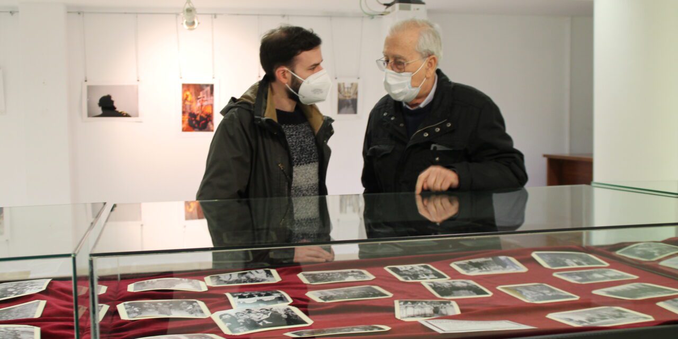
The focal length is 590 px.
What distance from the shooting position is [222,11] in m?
6.68

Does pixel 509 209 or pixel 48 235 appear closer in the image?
pixel 48 235

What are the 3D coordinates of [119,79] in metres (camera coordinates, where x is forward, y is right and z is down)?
(6.64, -2.49, -1.02)

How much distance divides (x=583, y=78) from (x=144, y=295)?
7787 mm

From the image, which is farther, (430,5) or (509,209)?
(430,5)

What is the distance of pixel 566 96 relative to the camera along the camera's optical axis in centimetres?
779

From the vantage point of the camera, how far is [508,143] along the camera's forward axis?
7.86 ft

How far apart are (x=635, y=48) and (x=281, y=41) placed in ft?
9.69

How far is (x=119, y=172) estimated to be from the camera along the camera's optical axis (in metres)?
6.71

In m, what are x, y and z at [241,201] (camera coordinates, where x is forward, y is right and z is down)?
(1.70, -0.28, 0.09)

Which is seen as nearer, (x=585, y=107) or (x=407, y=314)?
(x=407, y=314)

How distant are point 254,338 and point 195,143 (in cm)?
599

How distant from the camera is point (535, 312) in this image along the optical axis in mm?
1199

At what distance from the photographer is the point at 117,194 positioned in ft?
22.0

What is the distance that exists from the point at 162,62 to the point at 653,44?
495cm

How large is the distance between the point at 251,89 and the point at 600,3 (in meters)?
3.40

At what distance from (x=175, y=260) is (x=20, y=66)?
6.17 m

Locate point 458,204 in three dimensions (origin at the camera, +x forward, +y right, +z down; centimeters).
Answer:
(158, 32, 10)

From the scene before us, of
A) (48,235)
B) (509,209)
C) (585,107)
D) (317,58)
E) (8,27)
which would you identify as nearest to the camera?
(48,235)

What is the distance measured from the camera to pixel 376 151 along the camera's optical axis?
2.50m

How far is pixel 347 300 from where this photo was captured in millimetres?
1194

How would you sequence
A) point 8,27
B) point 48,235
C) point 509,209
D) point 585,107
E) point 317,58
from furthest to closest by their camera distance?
point 585,107, point 8,27, point 317,58, point 509,209, point 48,235

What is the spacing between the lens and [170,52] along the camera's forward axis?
6684 millimetres
